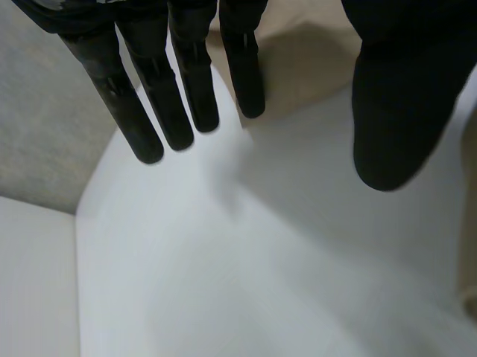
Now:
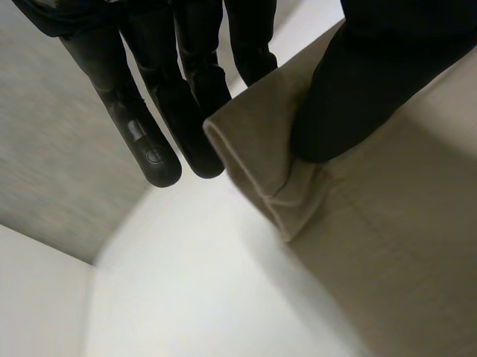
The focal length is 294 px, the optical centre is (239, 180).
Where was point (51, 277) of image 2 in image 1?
[20, 234]
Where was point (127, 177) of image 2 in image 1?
[92, 100]
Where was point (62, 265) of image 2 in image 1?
[34, 218]
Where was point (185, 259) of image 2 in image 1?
[190, 181]
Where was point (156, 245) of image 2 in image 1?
[145, 174]
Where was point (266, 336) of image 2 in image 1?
[388, 275]
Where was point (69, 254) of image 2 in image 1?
[41, 206]
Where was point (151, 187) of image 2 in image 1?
hidden
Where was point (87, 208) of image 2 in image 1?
[49, 146]
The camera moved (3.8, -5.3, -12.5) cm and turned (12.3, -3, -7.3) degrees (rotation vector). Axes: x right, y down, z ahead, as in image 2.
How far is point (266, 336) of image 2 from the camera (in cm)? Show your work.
Match in image 1: (388, 275)
Lens distortion: small
Corrected for the turn = (388, 275) rotated by (-12.3, 3, 7.3) degrees = (406, 378)
Disparity in x = 406 − 266 = 140 px
Pixels from centre = 406 − 239 = 167 px
Depth = (focal length × move right − pixels from centre × move ahead) ÷ disparity = (294 × 3.8 − 167 × (-12.5)) ÷ 140 = (1117.2 − (-2087.5)) ÷ 140 = 3204.7 ÷ 140 = 22.9 cm
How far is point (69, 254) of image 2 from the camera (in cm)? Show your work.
Match in image 1: (41, 206)
Lens distortion: small
Corrected for the turn = (41, 206) rotated by (-12.3, 3, 7.3) degrees = (51, 245)
Disparity in x = 51 − 69 = -18 px
Pixels from centre = 51 − 239 = -188 px
Depth = (focal length × move right − pixels from centre × move ahead) ÷ disparity = (294 × 3.8 − (-188) × (-12.5)) ÷ (-18) = (1117.2 − 2350) ÷ (-18) = -1232.8 ÷ (-18) = 68.5 cm
